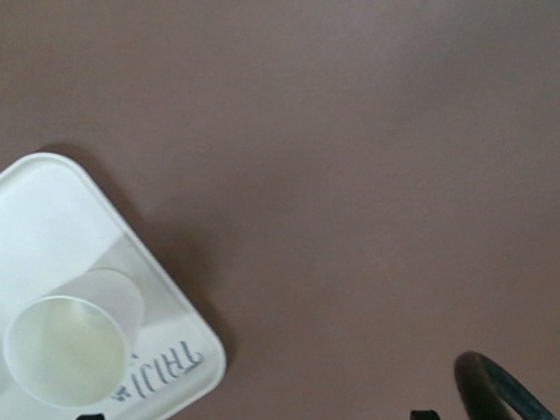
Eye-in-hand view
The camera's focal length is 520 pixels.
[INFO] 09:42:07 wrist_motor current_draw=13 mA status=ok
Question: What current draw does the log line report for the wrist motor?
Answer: 13 mA

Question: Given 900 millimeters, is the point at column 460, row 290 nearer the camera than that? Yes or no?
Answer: yes

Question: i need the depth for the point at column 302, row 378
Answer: The point at column 302, row 378 sits about 408 millimeters away.

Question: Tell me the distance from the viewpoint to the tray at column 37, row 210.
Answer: The tray at column 37, row 210 sits about 374 millimeters away.

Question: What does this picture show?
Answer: A white cup rests on a white tray with dark lettering, set on a plain brown surface, with part of a black curved object at the lower right.

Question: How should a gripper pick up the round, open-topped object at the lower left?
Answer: Grip it gently by its sides and keep it upright, in case there is something inside.

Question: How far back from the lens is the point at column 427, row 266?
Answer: Maybe 390 millimeters.

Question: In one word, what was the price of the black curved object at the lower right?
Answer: Unknown

